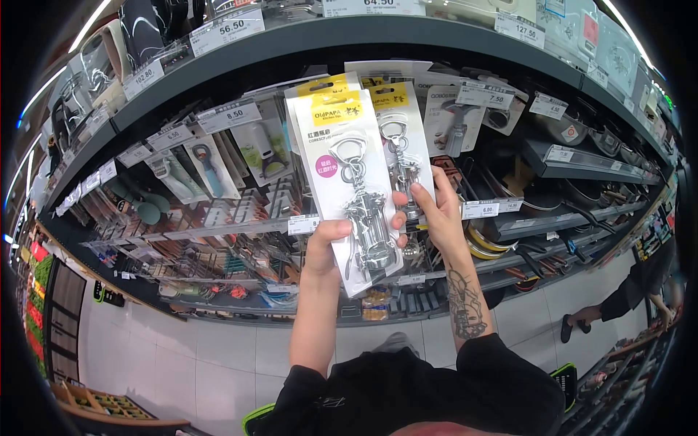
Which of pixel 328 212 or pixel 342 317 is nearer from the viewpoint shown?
pixel 328 212

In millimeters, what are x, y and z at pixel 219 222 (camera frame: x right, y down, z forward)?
(-371, 2, 564)

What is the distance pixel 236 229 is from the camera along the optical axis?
488 mm

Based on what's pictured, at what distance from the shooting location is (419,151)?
0.310 meters

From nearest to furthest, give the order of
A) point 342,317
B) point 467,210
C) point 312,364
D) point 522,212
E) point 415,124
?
point 415,124
point 312,364
point 467,210
point 522,212
point 342,317

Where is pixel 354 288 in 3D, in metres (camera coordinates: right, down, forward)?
(0.006, 0.080, 0.262)

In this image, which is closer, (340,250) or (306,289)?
(340,250)

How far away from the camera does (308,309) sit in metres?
0.316

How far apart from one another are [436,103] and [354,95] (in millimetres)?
180

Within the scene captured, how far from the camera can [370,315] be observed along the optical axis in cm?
133.9

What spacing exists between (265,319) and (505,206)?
1.481m

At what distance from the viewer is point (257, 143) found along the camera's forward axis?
0.390 m

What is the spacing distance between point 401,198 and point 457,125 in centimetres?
23.6

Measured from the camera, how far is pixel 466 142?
0.422 m

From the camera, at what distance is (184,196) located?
0.463 meters

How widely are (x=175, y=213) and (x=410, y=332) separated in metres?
1.475

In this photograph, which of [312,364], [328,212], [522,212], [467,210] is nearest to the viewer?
[328,212]

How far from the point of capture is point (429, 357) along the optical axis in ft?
4.162

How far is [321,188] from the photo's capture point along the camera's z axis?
0.778 feet

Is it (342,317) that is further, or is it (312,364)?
(342,317)

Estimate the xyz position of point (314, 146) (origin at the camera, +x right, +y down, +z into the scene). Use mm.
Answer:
(-37, -79, 225)

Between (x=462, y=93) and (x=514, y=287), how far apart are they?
5.084 ft

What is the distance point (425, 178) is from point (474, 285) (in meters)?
0.201
